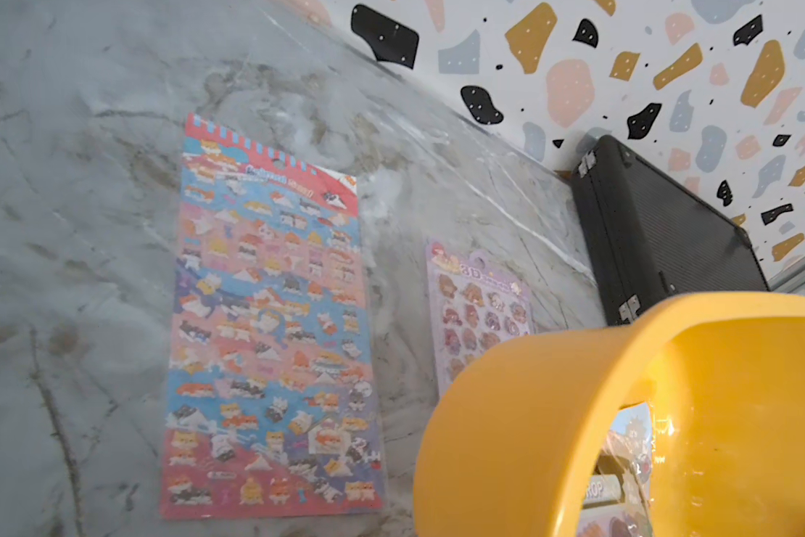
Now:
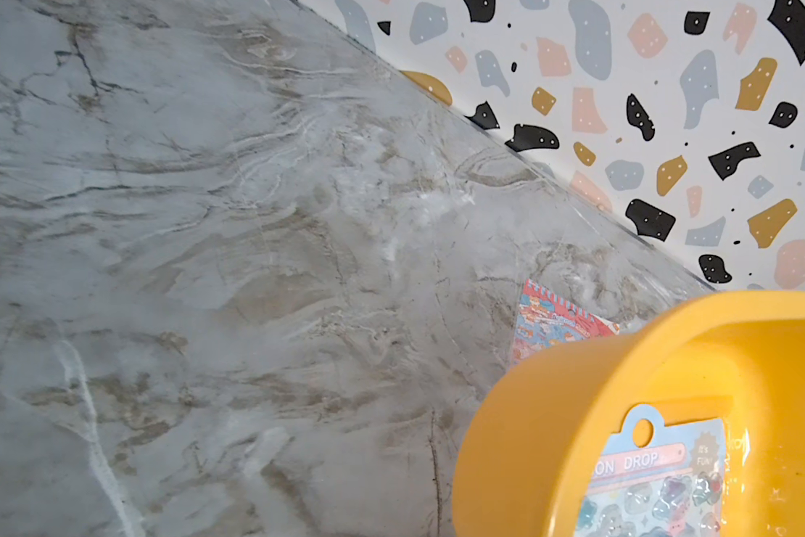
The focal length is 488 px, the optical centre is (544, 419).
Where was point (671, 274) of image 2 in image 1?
[425, 111]
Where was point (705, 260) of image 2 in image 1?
[468, 94]
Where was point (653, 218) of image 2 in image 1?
[389, 35]
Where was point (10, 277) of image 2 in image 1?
out of view
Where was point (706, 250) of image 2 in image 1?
[467, 80]
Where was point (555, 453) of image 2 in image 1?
moved
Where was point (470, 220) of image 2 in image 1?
[59, 16]
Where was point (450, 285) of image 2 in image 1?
[31, 124]
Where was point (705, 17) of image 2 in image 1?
out of view
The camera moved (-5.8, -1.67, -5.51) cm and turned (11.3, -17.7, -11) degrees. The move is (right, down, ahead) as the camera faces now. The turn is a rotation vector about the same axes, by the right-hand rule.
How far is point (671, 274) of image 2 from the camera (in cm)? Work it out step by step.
In image 1: (425, 111)
Lens distortion: small, but non-square pixels can throw off triangulation
Estimated depth ≈ 51.4 cm
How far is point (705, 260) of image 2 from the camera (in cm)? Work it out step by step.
In image 1: (468, 94)
Lens distortion: small, but non-square pixels can throw off triangulation
Estimated depth ≈ 56.2 cm
